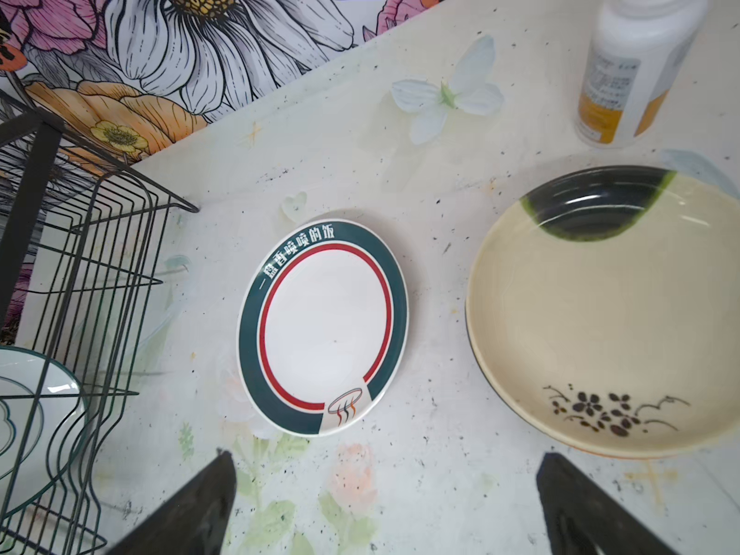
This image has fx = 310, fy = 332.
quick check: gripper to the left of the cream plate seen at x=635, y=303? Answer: yep
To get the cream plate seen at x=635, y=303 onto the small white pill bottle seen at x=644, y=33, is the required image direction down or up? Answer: up
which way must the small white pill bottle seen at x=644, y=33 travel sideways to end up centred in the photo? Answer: left
